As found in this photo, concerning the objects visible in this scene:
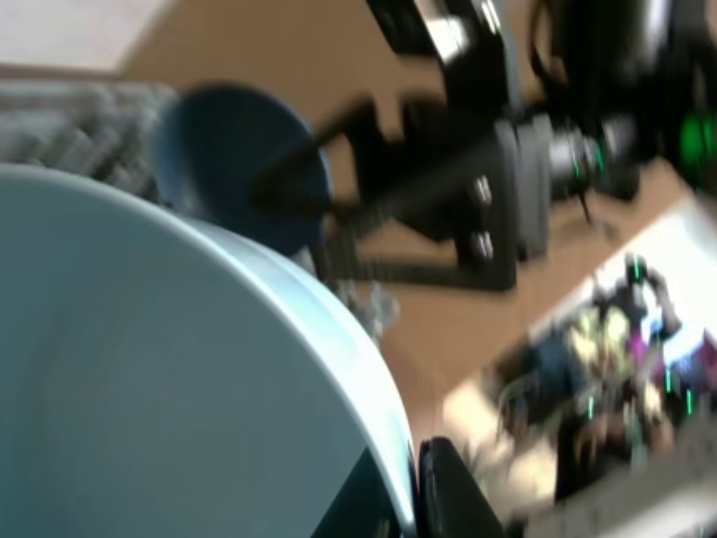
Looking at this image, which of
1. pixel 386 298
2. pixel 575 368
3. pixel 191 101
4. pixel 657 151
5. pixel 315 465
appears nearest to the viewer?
pixel 315 465

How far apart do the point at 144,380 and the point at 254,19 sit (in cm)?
87.1

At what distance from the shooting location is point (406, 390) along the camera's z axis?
0.93 meters

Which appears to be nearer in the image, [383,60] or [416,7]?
[416,7]

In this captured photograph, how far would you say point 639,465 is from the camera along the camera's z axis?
0.43m

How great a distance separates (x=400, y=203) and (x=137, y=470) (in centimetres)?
11.6

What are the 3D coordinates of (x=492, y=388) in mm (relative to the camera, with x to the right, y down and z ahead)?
(742, 660, 2934)

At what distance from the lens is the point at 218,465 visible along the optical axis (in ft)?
0.40

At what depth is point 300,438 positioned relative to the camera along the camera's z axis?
4.49 inches

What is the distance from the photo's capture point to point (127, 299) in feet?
0.39

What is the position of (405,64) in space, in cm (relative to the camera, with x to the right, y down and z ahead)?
(7.6, -32.6, 86.4)

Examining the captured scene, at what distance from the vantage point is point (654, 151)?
10.96 inches

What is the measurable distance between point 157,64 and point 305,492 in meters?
0.95

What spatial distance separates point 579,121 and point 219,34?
769mm

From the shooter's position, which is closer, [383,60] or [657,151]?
[657,151]

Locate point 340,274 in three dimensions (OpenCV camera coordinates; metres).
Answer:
(-0.006, 0.002, 0.196)

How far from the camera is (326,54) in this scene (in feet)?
2.88

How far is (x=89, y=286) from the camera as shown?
0.389ft

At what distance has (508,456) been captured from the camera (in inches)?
112.33

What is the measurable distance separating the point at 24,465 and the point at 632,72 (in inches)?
11.33

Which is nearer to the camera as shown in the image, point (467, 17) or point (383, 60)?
point (467, 17)

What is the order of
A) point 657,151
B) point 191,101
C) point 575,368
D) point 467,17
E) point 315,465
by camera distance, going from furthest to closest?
point 575,368 > point 191,101 > point 657,151 > point 467,17 > point 315,465

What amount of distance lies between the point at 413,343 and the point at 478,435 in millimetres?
2132
